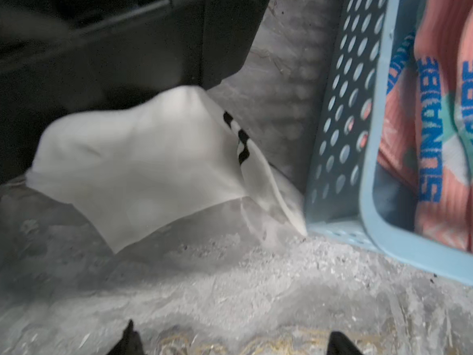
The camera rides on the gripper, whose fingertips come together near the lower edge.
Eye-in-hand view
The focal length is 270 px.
For a straight-on approach to the loose white sock at <148, 163>, what lateral and vertical repositioning does the gripper need first? Round it.
Left: 2 in and up: 1 in
How far does the hand need to go straight ahead to be even with the loose white sock at <148, 163>? Round it.
Around 4 in
